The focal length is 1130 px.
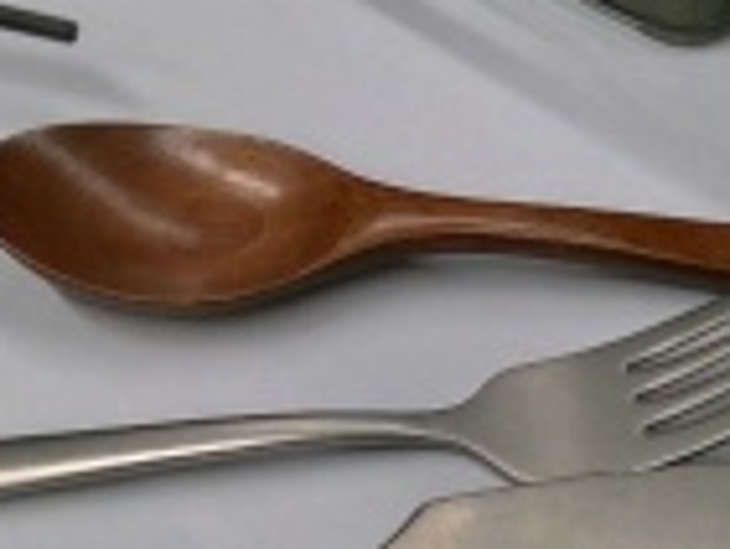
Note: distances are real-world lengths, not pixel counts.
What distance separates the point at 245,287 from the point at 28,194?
0.137 ft

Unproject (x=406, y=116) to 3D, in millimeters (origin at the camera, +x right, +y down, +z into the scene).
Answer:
(8, -30, 220)

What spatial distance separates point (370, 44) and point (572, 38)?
4.1cm

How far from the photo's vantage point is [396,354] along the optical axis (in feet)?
0.589

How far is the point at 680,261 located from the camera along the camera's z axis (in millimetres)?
181

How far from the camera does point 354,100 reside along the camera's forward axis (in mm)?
225

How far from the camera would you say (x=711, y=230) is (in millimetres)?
184

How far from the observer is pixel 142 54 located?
0.241 m

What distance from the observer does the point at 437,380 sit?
17.5 cm

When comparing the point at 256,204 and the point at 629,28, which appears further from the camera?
the point at 629,28

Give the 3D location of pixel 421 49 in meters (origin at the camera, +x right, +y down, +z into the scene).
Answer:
(0.011, -0.046, 0.235)

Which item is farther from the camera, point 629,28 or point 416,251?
point 629,28

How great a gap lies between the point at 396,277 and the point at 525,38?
0.232 ft

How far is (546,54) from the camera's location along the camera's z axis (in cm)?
23.1

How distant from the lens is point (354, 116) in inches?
8.72

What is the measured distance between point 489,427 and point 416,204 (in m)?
0.040

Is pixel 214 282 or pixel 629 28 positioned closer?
pixel 214 282
